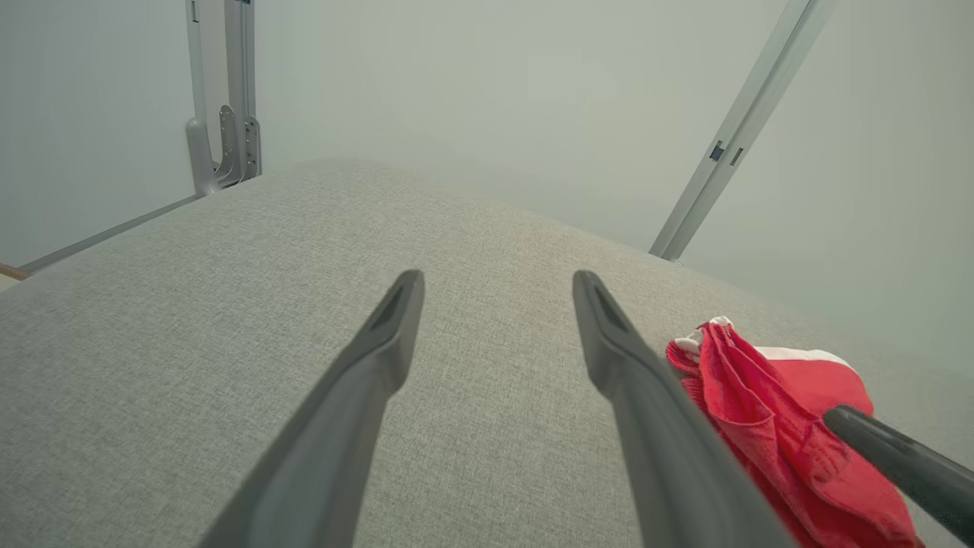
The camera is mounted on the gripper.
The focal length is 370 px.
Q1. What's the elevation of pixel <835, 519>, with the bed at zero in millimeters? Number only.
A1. 42

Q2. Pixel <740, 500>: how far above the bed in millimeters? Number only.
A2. 157

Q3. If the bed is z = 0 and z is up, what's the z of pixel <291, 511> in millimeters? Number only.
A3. 141

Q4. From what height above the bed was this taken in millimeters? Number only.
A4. 207

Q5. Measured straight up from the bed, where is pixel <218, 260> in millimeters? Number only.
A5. 0

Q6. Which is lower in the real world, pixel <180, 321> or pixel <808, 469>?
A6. pixel <180, 321>

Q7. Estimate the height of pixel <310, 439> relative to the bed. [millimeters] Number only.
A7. 142

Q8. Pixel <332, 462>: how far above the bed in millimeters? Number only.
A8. 141

